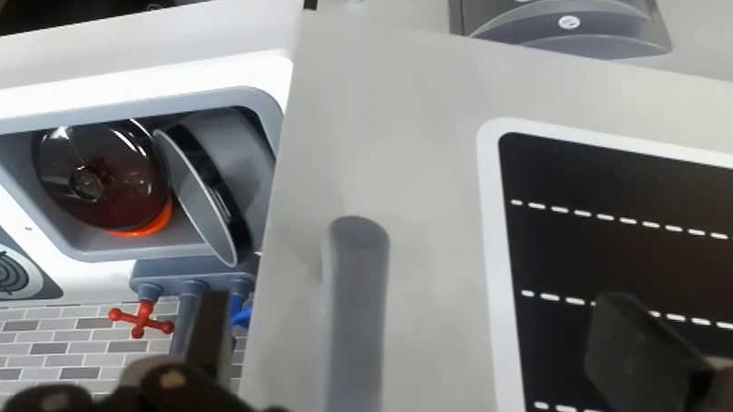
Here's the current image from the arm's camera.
Q: So how far away from us is the spot at (55, 245) in this picture in centimetres? Just the number.
A: 59.1
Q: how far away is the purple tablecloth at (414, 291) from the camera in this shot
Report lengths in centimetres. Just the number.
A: not visible
Q: Need depth of the handle at (355, 333) from the camera. Report lengths in centimetres. Just the number.
A: 17.2
